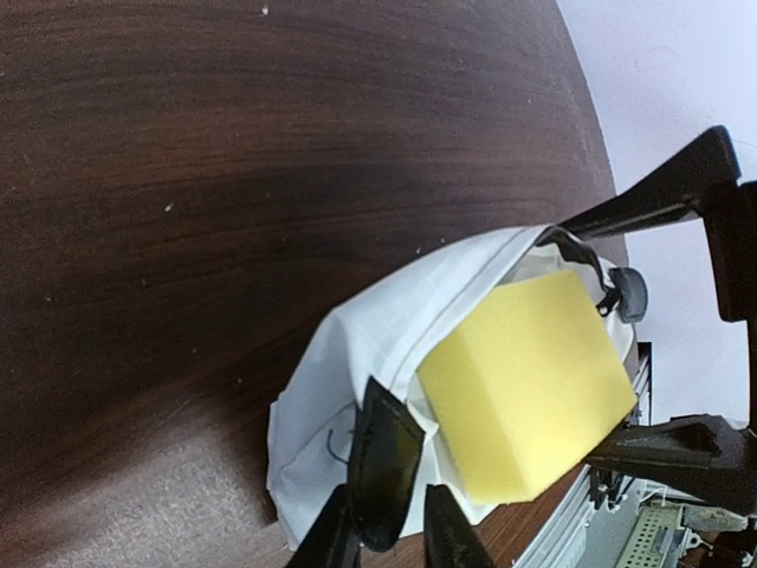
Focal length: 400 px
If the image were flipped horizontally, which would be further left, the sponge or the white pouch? The sponge.
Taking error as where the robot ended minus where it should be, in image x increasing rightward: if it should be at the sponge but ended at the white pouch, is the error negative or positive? Negative.
